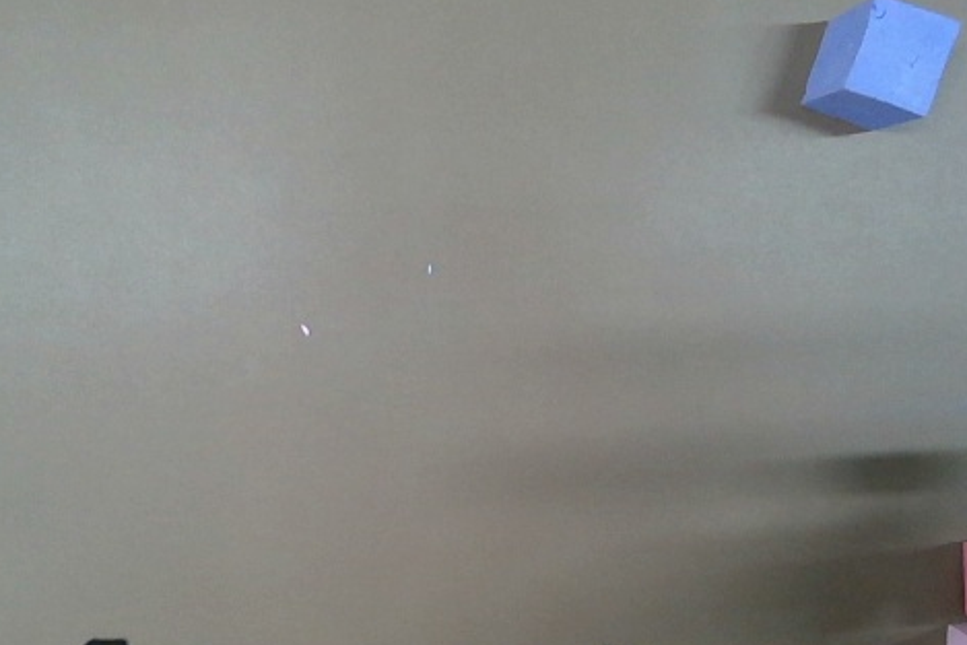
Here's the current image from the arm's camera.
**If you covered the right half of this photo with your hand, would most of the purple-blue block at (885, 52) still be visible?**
no

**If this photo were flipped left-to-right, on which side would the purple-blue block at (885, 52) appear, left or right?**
left

